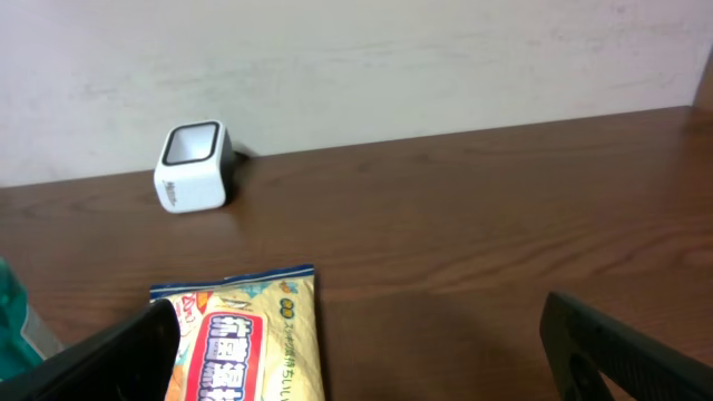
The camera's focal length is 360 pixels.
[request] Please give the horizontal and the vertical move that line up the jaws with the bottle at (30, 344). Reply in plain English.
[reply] Depth aside, aligning with the bottle at (30, 344) needs a move of 0.192 meters to the left and 0.096 meters down.
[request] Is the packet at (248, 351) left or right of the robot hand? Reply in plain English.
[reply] To grasp the packet at (248, 351), the jaws have to slide left.
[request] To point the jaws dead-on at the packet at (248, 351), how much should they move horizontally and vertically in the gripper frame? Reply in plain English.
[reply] To line the gripper up with the packet at (248, 351) in its own frame, it should move 0.068 meters to the left and 0.116 meters down.
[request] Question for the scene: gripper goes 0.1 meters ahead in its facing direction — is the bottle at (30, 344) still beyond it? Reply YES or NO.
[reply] NO
